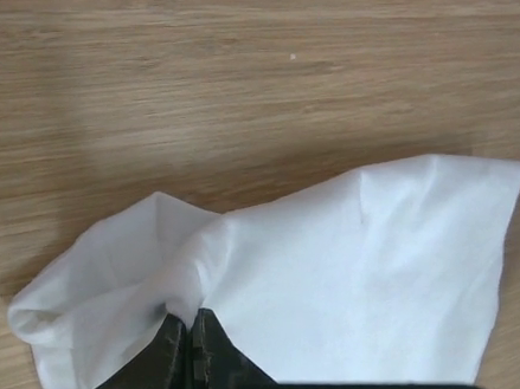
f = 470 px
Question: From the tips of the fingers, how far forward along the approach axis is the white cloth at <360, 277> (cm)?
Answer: approximately 5.9 centimetres

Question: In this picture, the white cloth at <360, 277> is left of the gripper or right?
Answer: right

